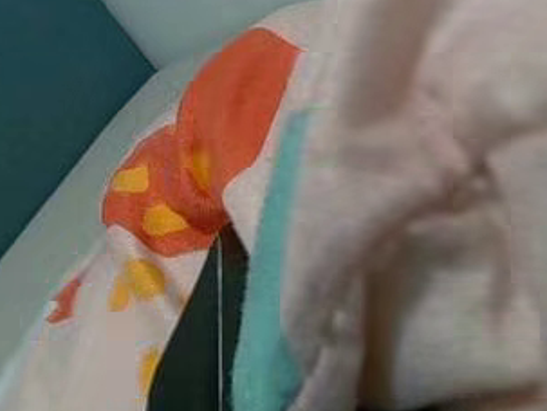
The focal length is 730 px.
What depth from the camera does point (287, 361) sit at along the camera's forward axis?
2.53 inches

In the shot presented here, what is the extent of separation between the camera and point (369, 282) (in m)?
0.064

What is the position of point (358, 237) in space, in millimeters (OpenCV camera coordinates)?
(7, 2, 62)

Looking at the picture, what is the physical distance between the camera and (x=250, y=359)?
6.7cm

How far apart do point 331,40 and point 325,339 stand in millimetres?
25

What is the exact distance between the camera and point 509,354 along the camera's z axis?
6.7 centimetres

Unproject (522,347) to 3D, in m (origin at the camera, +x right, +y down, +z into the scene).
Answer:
(0.021, 0.012, 0.066)

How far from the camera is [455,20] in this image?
6.4 centimetres

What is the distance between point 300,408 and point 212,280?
0.027 m

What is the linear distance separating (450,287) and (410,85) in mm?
18

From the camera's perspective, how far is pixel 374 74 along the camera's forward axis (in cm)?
6.4

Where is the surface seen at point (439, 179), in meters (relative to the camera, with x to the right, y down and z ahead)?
(0.014, -0.002, 0.065)

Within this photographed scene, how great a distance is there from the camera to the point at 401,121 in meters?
0.065

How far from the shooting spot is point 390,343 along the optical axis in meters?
0.067

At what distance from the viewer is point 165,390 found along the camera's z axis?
0.077 metres
